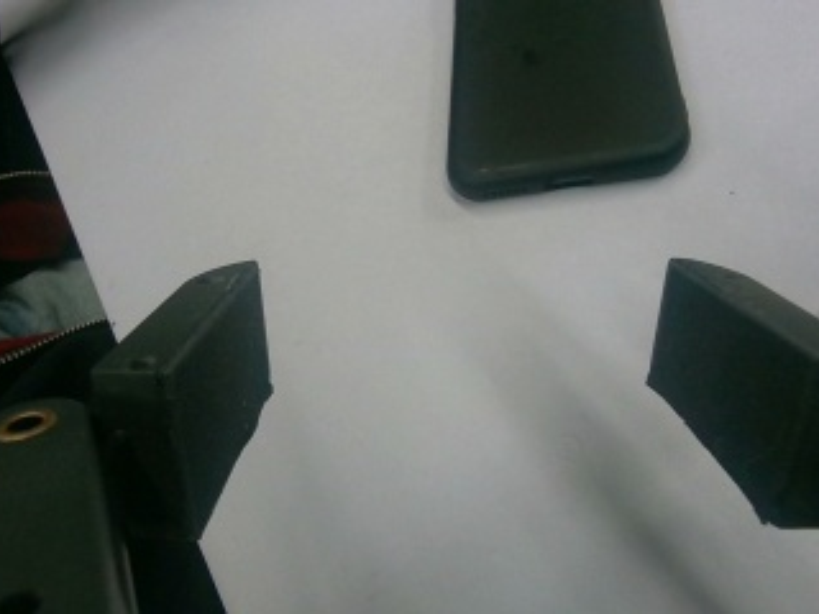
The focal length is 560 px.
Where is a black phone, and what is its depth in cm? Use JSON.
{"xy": [566, 118], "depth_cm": 18.3}
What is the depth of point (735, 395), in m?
0.082
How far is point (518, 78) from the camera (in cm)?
19.9
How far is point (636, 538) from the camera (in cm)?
13.1
